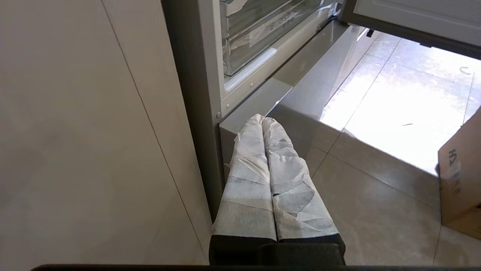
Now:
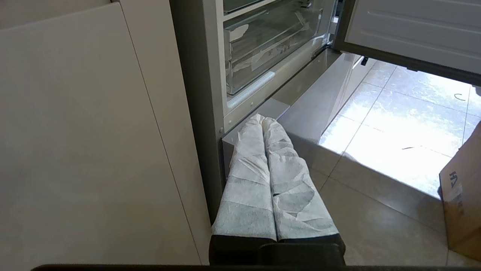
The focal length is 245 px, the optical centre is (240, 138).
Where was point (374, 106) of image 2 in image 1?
[376, 80]
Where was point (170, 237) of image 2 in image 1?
[167, 222]
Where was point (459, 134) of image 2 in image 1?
[462, 109]
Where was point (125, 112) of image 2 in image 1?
[109, 101]
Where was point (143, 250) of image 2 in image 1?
[139, 237]
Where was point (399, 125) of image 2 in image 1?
[401, 100]
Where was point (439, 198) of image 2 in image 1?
[436, 175]
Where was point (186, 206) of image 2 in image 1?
[183, 192]
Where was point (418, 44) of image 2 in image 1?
[435, 16]
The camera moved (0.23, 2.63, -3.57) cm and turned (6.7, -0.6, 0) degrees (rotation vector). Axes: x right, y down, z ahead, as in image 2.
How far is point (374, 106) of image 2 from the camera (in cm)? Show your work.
In image 1: (376, 80)
Lens distortion: small
Corrected for the turn = (376, 80) rotated by (-6.7, 0.6, 0) degrees = (377, 109)
Parallax in x = 377 - 374 = 3 px, too small to triangulate
Estimated depth ~ 173.0 cm
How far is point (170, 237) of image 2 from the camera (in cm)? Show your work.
In image 1: (167, 222)
Lens distortion: small
Corrected for the turn = (167, 222) rotated by (-6.7, 0.6, 0) degrees = (166, 255)
Parallax in y = 255 - 237 = 18 px
Pixels from centre = 255 - 138 = 117 px
Depth = (focal length * move down - pixels from centre * move ahead) / parallax = (245 * 2.63 - 117 * (-3.57)) / 18 = (644.35 - (-417.69)) / 18 = 1062.04 / 18 = 59.0 cm
